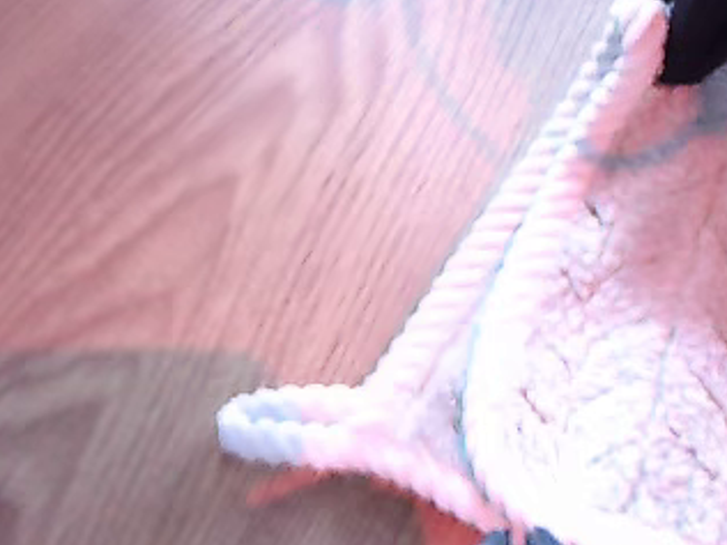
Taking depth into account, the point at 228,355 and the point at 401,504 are 0.060 meters apart.
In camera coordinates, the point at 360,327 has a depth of 0.281 meters.
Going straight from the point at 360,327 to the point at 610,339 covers 0.068 meters.
